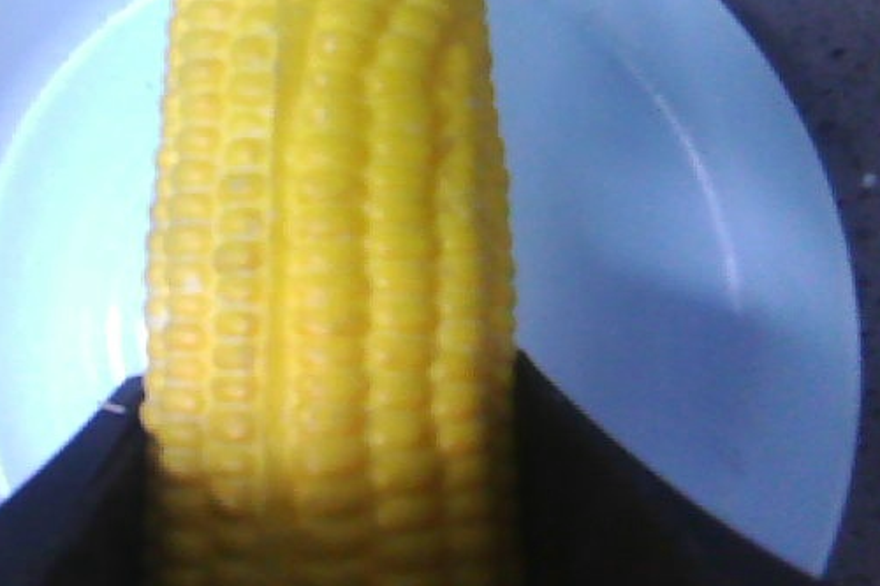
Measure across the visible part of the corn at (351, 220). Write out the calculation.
Actual span: about 4.3 cm
Endpoints: (152, 224), (507, 218)
Apparent span = sqrt((507 - 152)^2 + (224 - 218)^2) = 355 px
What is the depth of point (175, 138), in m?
0.10
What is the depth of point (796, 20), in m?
0.16
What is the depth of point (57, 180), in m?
0.19
